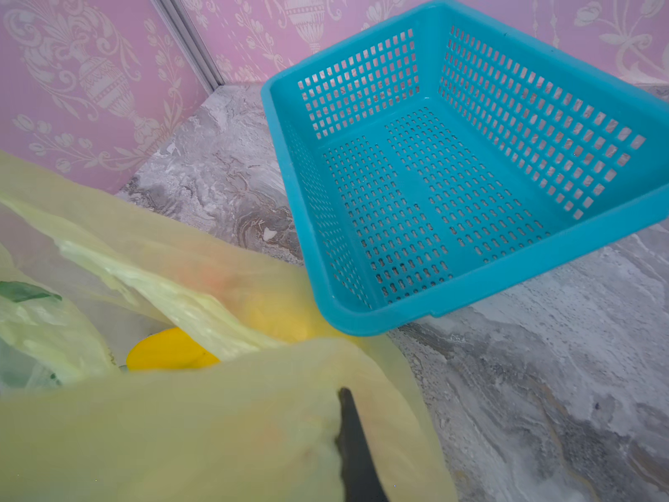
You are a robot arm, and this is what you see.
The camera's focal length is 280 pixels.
Q: How far away from the viewer does the spot at x=60, y=33 sit in centimetres? Digits only.
A: 47.0
Q: From where this photo was taken, how far away is the spot at x=569, y=328 in centimetres? Digits only.
A: 22.8
Q: Farther one, the spot at x=657, y=277 or the spot at x=110, y=114?
A: spot at x=110, y=114
Q: Between the spot at x=457, y=211 and the spot at x=110, y=114, how far is it in centimetres? Digits only.
A: 67.1
